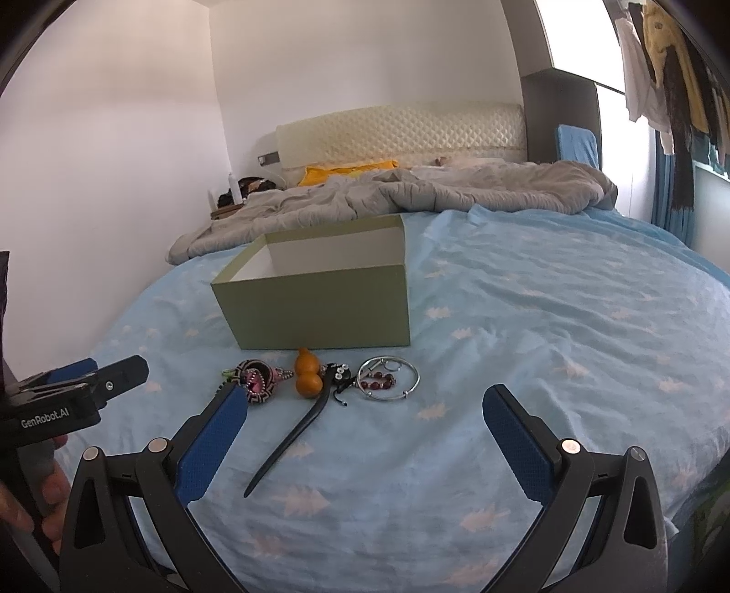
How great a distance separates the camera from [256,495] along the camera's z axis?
178 mm

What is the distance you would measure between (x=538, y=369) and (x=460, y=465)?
0.433 feet

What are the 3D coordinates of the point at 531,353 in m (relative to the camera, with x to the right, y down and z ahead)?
(0.183, 0.054, 0.261)

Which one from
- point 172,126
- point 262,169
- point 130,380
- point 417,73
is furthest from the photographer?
point 262,169

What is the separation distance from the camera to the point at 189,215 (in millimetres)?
1411

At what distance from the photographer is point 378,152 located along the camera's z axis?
1.622 meters

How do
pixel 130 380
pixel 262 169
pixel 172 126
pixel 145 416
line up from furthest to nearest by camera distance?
pixel 262 169 → pixel 172 126 → pixel 145 416 → pixel 130 380

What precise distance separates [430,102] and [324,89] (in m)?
0.721

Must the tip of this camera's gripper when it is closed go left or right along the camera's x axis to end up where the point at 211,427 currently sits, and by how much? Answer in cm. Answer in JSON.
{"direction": "left", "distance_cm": 4.9}

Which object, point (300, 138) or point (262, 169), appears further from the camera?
point (262, 169)

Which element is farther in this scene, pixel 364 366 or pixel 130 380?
pixel 364 366

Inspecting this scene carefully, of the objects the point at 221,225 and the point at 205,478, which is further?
the point at 221,225

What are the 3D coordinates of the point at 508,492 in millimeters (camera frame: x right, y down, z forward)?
(108, 138, 151)

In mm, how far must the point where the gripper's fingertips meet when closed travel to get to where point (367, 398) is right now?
149

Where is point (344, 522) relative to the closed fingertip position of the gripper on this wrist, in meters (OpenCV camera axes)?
(-0.014, 0.119, 0.027)

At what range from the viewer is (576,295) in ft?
1.117

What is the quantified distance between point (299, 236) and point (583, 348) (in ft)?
1.446

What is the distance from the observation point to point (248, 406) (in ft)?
0.882

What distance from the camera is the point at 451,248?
0.542 m

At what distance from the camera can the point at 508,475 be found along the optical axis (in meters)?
0.163

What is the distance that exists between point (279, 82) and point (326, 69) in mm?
351

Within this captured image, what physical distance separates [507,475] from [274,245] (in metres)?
0.457

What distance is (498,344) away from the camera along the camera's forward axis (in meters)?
0.296

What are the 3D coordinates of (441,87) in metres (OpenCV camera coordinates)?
(0.529, -1.447, 1.404)

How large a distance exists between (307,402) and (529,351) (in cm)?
24.5

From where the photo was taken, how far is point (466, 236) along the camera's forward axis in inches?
23.15

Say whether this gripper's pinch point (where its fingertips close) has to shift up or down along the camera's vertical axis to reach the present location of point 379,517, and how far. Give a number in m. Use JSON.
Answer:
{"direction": "down", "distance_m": 0.115}
